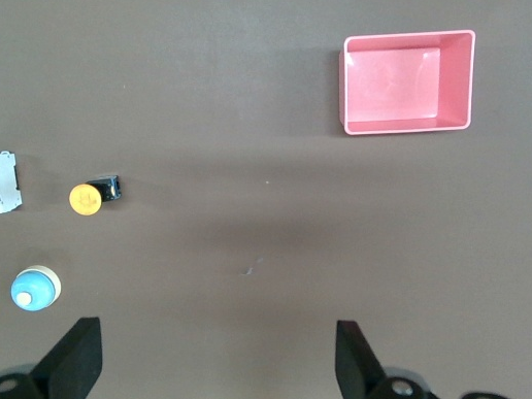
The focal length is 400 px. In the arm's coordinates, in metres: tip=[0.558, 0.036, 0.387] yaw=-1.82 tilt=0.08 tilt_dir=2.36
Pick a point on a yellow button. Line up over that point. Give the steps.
Yellow button: at (85, 196)
Where the gripper would land: (250, 175)
Error right in the picture ≈ -0.199 m
Error up in the picture ≈ -0.012 m
Picture right, in the arm's axes = (cos(yaw), sin(yaw)) = (cos(-1.82), sin(-1.82)) = (-0.247, -0.969)
Picture up, in the arm's axes = (-sin(yaw), cos(yaw)) = (0.969, -0.247)
Move = error right × picture right + error up × picture up = -0.199 × (-0.247, -0.969) + (-0.012) × (0.969, -0.247) = (0.038, 0.196) m
Target = tip + move = (0.558, 0.036) + (0.038, 0.196) = (0.596, 0.232) m
Distance to move = √(0.038² + 0.196²) = 0.200 m
Already lined up (within 0.02 m)? 0.200 ≥ 0.02, so no
